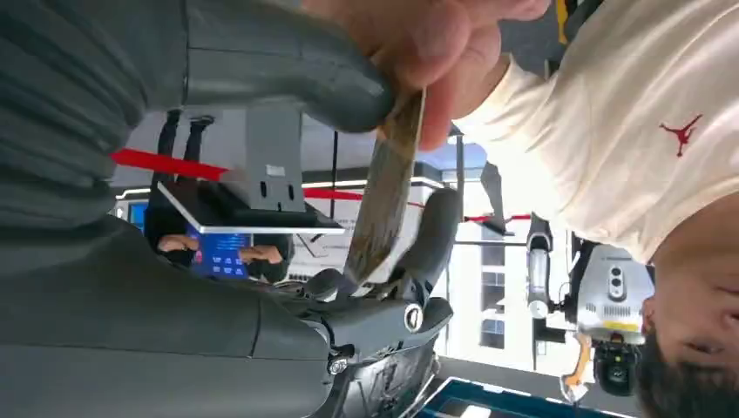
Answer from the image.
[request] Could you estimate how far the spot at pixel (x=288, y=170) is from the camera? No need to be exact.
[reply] 117 cm
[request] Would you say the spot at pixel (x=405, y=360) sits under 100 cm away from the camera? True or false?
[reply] False
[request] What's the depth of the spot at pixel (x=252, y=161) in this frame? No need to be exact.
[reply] 108 cm
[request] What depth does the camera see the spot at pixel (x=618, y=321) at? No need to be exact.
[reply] 145 cm
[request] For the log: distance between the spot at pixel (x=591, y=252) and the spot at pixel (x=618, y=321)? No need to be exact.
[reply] 28 cm
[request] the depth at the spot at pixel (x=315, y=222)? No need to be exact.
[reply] 121 cm
